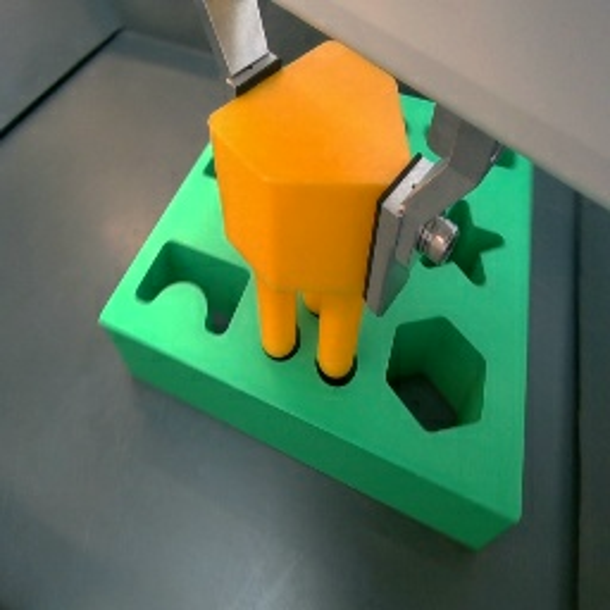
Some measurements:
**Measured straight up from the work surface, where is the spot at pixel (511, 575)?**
It's 0.000 m up.

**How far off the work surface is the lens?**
The camera is at 0.220 m.

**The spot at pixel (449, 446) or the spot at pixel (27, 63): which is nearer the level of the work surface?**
The spot at pixel (27, 63) is lower.

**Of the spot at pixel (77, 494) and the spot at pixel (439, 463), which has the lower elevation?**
The spot at pixel (77, 494) is lower.

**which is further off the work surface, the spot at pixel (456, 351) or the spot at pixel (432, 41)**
The spot at pixel (432, 41) is higher.

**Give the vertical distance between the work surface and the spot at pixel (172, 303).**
Its height is 0.049 m.

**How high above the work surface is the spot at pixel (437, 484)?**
It's 0.047 m up.

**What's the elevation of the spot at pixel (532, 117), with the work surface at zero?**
Its height is 0.183 m.

